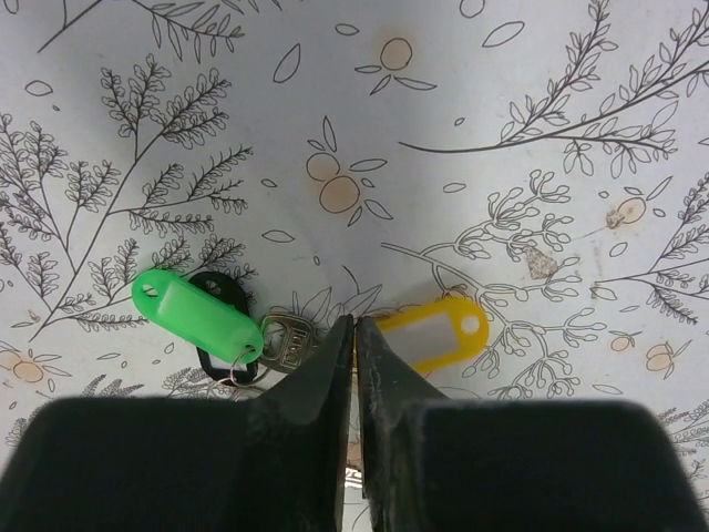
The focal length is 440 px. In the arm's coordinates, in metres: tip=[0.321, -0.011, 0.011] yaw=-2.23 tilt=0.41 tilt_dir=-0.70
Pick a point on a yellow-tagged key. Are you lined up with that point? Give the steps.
Yellow-tagged key: at (437, 335)
Spot straight below the gripper: (356, 315)
Gap right in the image ≈ 0.028 m
Gap up in the image ≈ -0.005 m
Image right, in the arm's axes = (cos(yaw), sin(yaw)) = (cos(-2.23), sin(-2.23)) = (-0.612, -0.790)
Image up, in the arm's axes = (-sin(yaw), cos(yaw)) = (0.790, -0.612)
Move = gap right * image right + gap up * image up = 0.028 * (-0.612, -0.790) + (-0.005) * (0.790, -0.612) = (-0.021, -0.019) m
Goal = tip + move = (0.321, -0.011) + (-0.021, -0.019) = (0.300, -0.030) m
Length of the move = sqrt((-0.021)^2 + (-0.019)^2) = 0.028 m
Lined up (within 0.02 m)? 0.028 >= 0.02, so no
